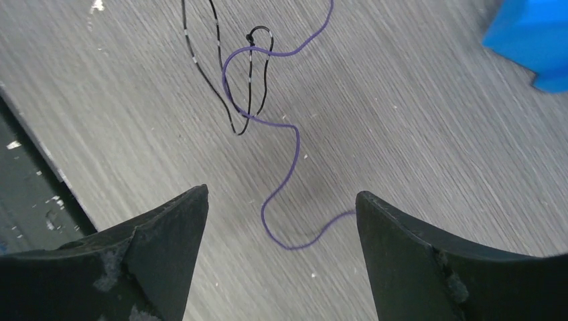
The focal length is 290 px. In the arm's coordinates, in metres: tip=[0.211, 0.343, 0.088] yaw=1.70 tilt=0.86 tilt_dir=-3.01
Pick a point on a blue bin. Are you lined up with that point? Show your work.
Blue bin: pixel (527, 33)
Going straight down, the gripper lands at: (282, 180)
Gap right in the image ≈ 0.142 m
Gap up in the image ≈ 0.090 m
Image right, in the arm's axes = (cos(yaw), sin(yaw)) = (cos(1.70), sin(1.70)) = (-0.129, 0.992)
Image up, in the arm's axes = (-sin(yaw), cos(yaw)) = (-0.992, -0.129)
Move = gap right × image right + gap up × image up = 0.142 × (-0.129, 0.992) + 0.090 × (-0.992, -0.129) = (-0.108, 0.129) m
New position = tip + move = (0.211, 0.343) + (-0.108, 0.129) = (0.103, 0.472) m
Length of the move = √((-0.108)² + 0.129²) = 0.168 m
Lined up (within 0.02 m)? 0.168 ≥ 0.02, so no
